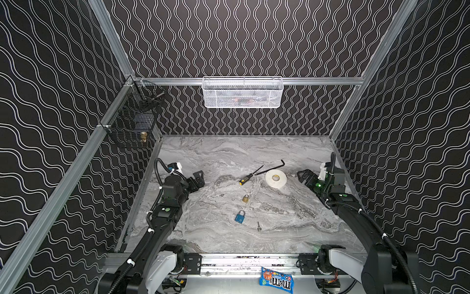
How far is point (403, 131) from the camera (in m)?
0.717
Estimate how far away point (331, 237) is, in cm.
83.7
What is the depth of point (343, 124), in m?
1.146
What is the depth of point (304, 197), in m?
0.951
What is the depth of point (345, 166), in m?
1.132
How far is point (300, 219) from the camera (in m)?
0.880
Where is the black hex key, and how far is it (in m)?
(282, 161), 1.096 m
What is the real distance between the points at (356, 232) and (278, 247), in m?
0.371
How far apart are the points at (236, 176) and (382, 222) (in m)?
0.715
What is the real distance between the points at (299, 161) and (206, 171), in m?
0.559
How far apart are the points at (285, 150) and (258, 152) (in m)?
0.169
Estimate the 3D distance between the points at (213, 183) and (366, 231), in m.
0.704
